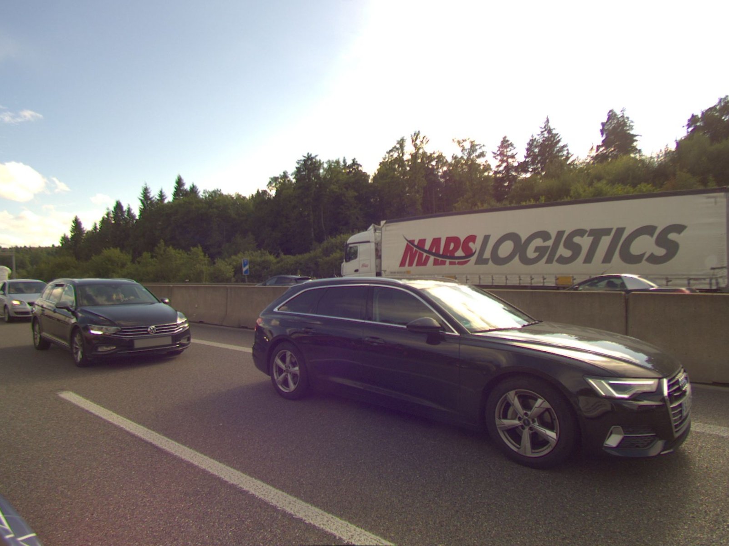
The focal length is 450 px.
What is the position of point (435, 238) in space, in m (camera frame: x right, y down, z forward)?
(3.24, -1.54, 20.91)

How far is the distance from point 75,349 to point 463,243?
15679 millimetres

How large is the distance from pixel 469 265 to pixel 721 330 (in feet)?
45.1

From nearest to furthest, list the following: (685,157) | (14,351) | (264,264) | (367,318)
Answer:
(367,318)
(14,351)
(685,157)
(264,264)

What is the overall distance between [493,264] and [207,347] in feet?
42.8

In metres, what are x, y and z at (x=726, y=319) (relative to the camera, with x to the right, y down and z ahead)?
(4.76, 0.59, 6.14)

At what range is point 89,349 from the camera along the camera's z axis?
23.0ft

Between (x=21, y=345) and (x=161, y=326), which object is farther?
(x=21, y=345)

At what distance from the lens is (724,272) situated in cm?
1445

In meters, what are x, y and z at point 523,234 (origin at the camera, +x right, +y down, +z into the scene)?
(6.37, -1.51, 18.36)

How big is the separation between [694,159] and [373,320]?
189ft

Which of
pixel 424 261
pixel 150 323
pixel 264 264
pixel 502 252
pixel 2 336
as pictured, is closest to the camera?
pixel 150 323

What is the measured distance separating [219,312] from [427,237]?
10.8 meters

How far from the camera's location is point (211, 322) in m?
13.8

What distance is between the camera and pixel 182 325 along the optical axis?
27.3 ft

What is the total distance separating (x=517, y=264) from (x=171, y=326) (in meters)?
14.4

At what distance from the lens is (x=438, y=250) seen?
20.9 metres

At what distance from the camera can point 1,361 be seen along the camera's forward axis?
801cm

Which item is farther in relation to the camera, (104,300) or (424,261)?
(424,261)

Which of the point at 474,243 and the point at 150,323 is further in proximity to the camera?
the point at 474,243

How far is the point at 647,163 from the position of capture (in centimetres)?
5032

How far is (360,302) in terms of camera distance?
5262 millimetres

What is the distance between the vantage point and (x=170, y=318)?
303 inches
